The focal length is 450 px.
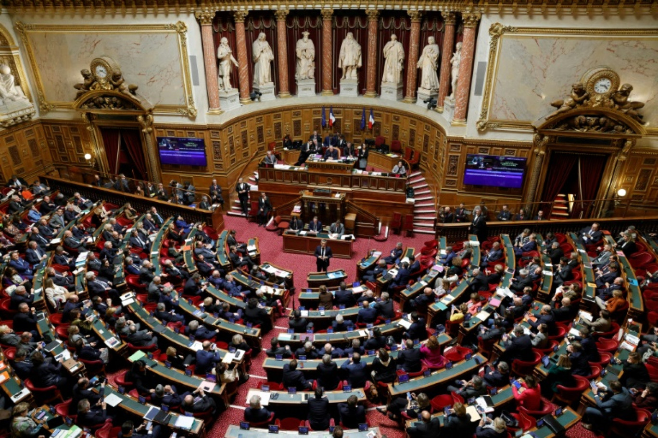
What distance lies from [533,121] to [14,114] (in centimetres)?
2055

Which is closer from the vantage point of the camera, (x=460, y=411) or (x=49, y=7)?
(x=460, y=411)

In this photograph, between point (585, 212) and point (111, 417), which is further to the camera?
point (585, 212)

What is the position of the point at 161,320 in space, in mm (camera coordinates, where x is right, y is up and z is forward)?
(-4114, -2485, 11031)

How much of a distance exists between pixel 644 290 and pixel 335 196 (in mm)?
10298

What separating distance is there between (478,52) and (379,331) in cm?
1101

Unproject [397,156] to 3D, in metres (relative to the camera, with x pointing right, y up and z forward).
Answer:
(3.10, 2.86, 20.48)

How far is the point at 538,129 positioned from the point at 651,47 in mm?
3958

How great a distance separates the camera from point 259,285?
42.7ft

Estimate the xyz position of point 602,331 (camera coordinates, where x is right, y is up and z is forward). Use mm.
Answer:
(5976, -2461, 9805)

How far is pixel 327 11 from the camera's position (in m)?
20.4

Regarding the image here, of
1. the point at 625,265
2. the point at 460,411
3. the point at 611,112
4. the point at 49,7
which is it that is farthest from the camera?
the point at 49,7

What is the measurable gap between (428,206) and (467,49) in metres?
6.15

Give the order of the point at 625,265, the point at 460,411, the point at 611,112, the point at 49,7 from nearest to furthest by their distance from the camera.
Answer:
1. the point at 460,411
2. the point at 625,265
3. the point at 611,112
4. the point at 49,7

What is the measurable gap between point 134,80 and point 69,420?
1414 cm

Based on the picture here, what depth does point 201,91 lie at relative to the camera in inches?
719

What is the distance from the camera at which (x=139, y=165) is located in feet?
65.5

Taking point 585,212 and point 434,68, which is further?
point 434,68

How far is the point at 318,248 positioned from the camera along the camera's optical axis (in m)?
15.0

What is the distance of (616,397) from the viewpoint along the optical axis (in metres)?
7.54

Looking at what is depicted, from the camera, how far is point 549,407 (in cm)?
823

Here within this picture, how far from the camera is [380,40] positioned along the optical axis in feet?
70.8

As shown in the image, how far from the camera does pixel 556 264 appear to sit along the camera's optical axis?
13195 mm
